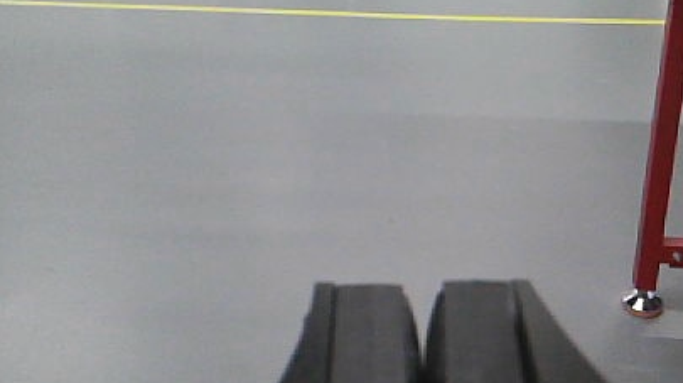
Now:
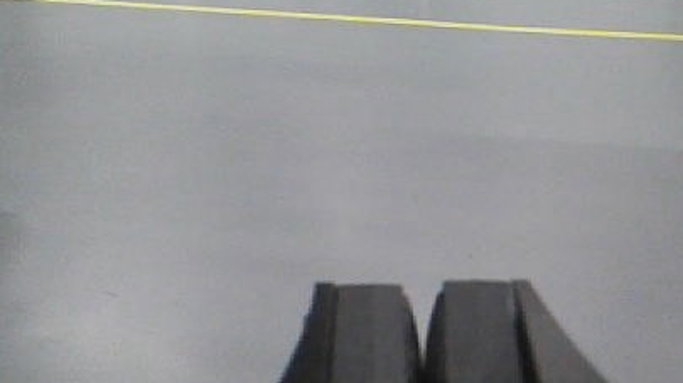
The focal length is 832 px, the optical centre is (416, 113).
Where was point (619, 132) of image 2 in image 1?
[529, 106]
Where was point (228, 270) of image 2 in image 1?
[161, 243]
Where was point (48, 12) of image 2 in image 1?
out of view
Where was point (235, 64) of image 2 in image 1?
[160, 57]
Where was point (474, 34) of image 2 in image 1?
[394, 23]
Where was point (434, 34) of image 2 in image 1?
[355, 24]
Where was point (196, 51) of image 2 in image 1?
[121, 46]
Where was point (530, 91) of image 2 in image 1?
[447, 73]
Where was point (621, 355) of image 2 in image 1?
hidden
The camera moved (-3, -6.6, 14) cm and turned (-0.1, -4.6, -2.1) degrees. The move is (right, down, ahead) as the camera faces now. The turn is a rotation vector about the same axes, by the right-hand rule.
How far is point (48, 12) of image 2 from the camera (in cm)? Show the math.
Match in image 1: out of view, so can't triangulate
Estimated depth ≈ 336.9 cm
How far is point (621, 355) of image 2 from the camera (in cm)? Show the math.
Match in image 1: hidden, so can't triangulate
Estimated depth ≈ 153.0 cm
